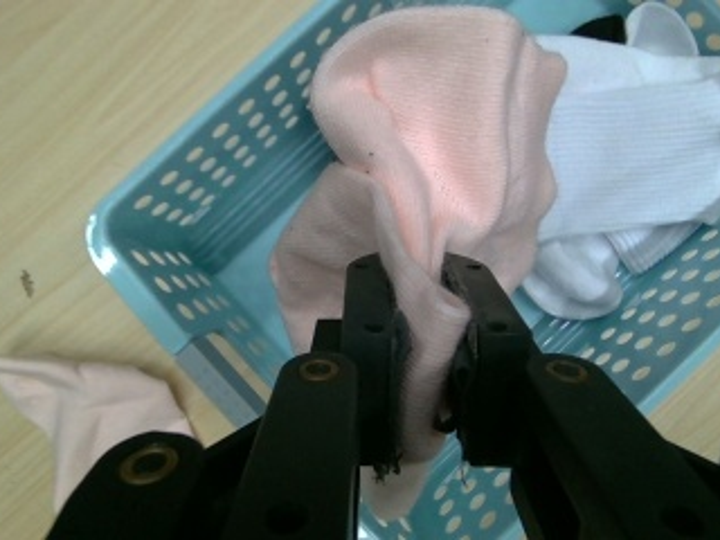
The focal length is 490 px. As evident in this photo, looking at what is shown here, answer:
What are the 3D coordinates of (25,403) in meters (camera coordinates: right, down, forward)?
(-0.185, 0.074, 0.273)

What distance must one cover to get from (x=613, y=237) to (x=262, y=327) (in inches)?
7.86

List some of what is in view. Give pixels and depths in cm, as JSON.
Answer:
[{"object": "white sock", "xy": [671, 136], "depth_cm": 23.7}]

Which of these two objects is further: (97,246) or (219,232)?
(219,232)

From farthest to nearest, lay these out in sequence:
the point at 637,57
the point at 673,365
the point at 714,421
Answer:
the point at 714,421
the point at 637,57
the point at 673,365

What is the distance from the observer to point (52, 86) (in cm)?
28.3

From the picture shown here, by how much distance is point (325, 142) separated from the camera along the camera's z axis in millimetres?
274

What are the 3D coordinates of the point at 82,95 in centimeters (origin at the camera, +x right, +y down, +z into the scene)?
(-15.9, -10.0, 28.2)

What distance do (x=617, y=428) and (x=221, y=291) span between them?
0.762ft

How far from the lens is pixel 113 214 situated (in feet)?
0.656

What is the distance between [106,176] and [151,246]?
0.261ft

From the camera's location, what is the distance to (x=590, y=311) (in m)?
0.259

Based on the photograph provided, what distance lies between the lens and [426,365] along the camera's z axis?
84mm

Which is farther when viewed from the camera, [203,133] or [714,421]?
[714,421]

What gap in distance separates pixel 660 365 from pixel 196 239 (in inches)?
9.29

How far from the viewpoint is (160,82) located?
0.925 ft

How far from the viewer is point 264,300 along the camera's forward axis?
0.905ft

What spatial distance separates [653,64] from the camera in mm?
241
